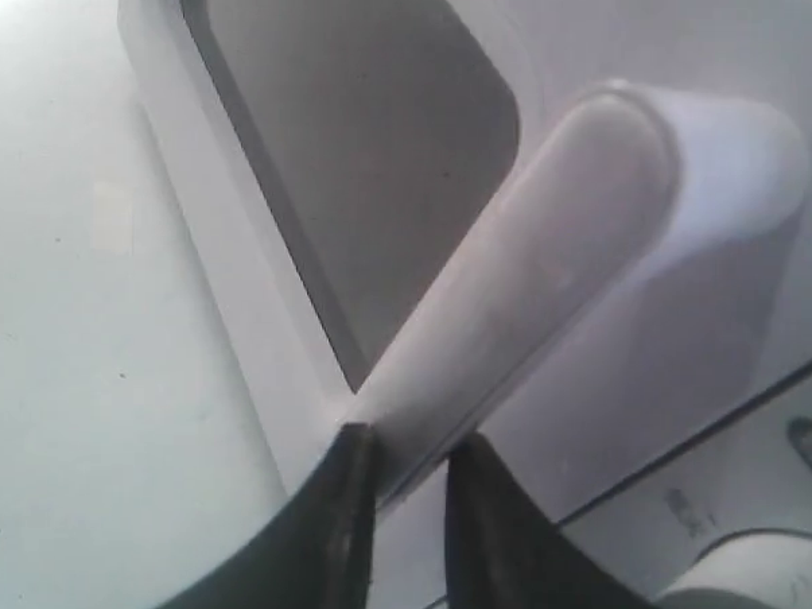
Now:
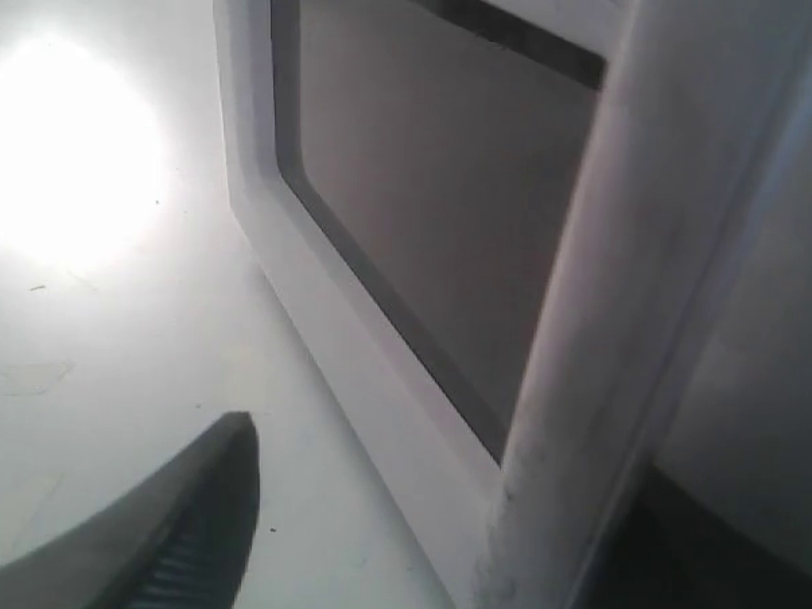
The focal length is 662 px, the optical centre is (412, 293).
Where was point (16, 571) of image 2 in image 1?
on the gripper
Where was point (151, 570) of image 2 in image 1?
on the gripper
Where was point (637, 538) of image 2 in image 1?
on the gripper
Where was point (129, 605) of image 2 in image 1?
on the gripper
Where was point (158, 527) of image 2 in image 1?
on the gripper
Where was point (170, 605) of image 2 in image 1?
on the gripper
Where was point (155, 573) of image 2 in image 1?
on the gripper
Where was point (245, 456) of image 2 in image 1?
on the gripper
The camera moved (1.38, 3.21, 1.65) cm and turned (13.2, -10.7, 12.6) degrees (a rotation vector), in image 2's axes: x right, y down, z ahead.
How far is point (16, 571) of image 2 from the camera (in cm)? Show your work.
In image 1: it moves with the camera, so can't triangulate
Depth by eye ≈ 6.9 cm
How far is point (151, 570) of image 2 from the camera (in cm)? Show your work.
In image 1: it moves with the camera, so can't triangulate
Depth by eye ≈ 7.3 cm
